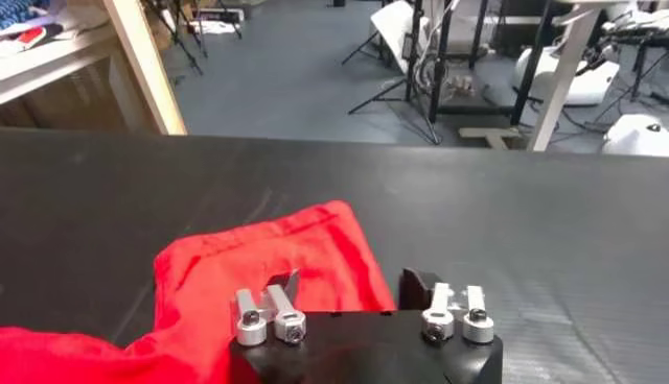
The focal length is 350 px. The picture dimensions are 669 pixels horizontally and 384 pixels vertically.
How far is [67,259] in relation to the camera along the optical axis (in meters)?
0.247

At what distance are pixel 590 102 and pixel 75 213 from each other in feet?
8.758

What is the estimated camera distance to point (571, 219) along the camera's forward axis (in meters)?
0.263

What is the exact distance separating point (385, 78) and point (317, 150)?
2528 mm

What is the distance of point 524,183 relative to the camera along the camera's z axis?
0.982ft

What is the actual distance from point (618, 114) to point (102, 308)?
8.829 ft

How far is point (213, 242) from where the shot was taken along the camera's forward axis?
0.774 feet

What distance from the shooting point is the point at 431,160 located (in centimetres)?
33.1

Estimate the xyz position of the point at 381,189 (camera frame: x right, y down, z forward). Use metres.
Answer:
(0.038, -0.007, 0.299)

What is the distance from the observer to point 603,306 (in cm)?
20.6

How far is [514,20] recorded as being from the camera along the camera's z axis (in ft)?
9.901

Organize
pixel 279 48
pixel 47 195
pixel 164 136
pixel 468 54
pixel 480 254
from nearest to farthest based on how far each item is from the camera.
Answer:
pixel 480 254, pixel 47 195, pixel 164 136, pixel 468 54, pixel 279 48

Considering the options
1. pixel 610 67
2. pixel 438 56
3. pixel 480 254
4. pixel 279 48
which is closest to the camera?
pixel 480 254

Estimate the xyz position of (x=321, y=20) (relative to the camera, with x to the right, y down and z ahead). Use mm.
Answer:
(-193, -2205, 4252)

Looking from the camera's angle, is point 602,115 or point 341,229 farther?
point 602,115

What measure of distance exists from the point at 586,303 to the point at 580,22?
126.8 cm

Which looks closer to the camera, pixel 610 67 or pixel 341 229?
pixel 341 229

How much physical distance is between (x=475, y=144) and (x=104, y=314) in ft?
6.359

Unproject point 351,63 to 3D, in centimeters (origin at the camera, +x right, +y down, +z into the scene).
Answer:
(12.8, -117.6, 299.8)

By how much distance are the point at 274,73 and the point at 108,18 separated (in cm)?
204.9

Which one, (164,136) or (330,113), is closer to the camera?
(164,136)

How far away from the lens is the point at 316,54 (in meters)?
3.206

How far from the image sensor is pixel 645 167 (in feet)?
1.026
